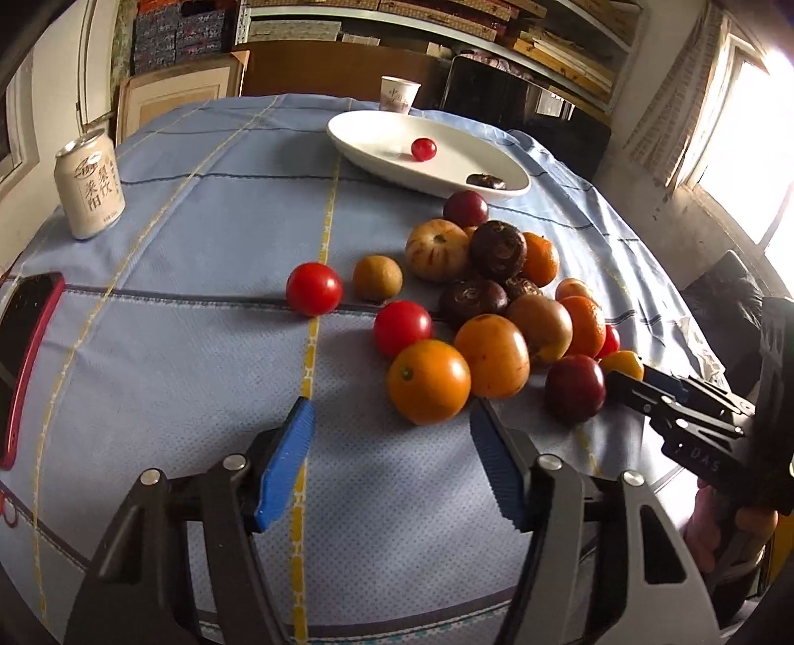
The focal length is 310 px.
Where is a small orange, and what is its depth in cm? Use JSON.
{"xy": [428, 379], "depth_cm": 12.0}
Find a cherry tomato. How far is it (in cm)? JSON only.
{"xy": [312, 285], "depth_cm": 15.4}
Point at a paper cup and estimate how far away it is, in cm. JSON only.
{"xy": [398, 93], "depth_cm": 42.5}
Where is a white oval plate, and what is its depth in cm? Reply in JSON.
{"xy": [376, 140], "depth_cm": 35.6}
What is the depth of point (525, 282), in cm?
20.3
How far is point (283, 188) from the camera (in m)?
0.249
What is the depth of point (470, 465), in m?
0.129
